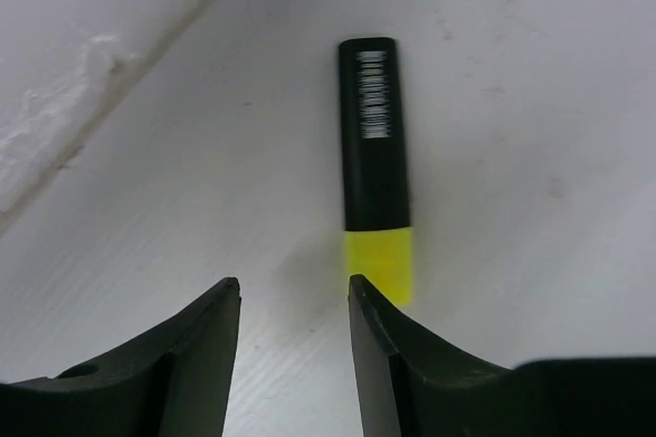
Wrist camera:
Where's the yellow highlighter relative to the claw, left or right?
right
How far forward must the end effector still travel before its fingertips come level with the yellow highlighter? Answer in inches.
1.6 in
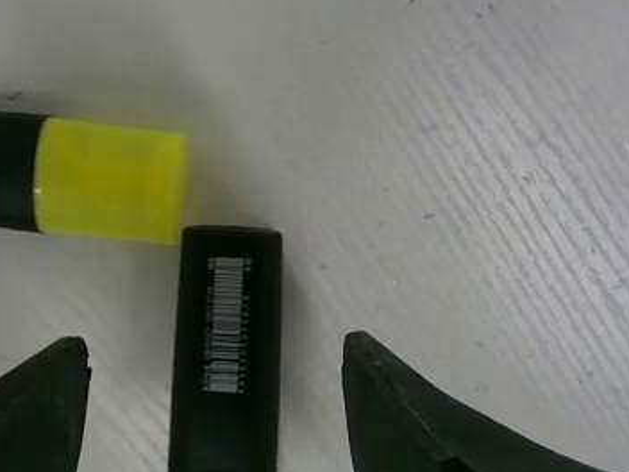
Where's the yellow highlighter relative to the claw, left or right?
left
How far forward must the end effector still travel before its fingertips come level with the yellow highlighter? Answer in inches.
1.4 in
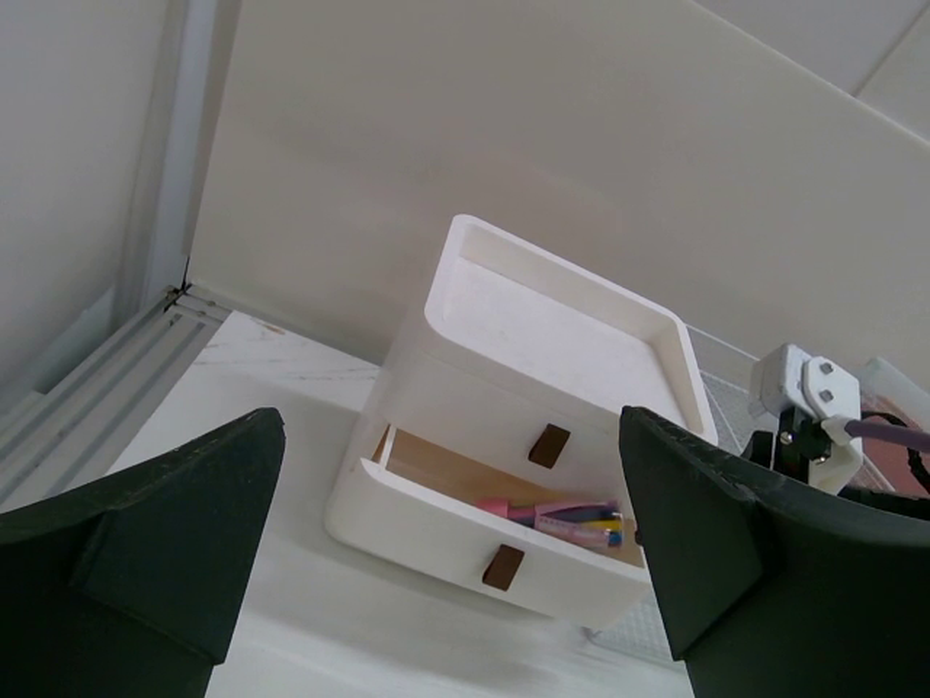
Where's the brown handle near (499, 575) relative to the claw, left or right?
right
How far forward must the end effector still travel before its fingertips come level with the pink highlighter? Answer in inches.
4.0 in
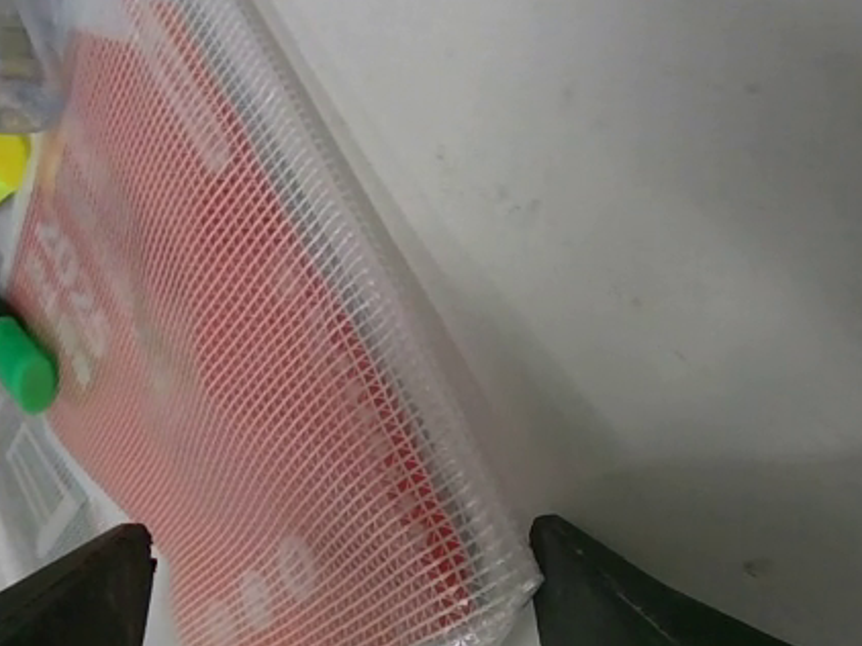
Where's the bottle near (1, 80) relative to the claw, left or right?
left
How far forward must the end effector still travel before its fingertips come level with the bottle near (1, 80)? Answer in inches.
5.6 in
